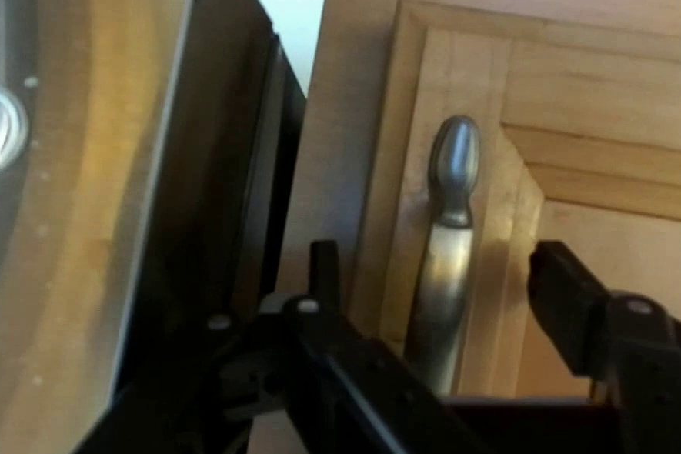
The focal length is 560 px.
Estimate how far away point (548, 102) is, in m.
0.172
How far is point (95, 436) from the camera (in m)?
0.085
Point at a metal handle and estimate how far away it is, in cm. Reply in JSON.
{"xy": [456, 168], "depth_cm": 16.9}
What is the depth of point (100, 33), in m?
0.104
